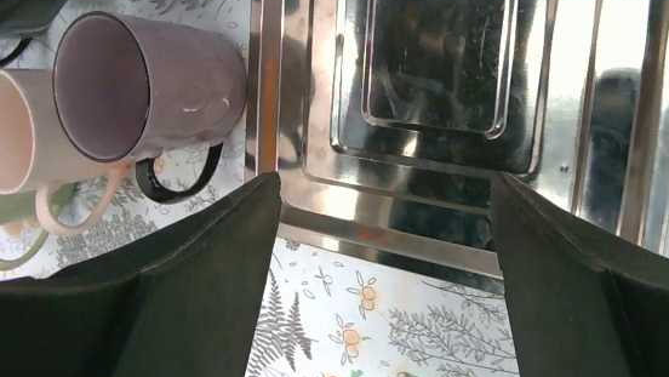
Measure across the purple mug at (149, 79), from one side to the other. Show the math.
Actual size: about 9.3 cm
Opposite edges: (111, 162), (175, 24)
Size in pixels = sqrt((175 - 111)^2 + (162 - 24)^2) = 152 px
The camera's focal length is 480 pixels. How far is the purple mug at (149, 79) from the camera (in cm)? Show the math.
Distance from the camera = focal length * actual size / size in pixels = 480 * 9.3 / 152 = 29.4 cm
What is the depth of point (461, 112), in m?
0.277
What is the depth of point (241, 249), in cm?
11.2
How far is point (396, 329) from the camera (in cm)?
30.8
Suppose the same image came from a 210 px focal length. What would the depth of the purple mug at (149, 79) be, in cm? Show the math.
Distance from the camera = focal length * actual size / size in pixels = 210 * 9.3 / 152 = 12.8 cm
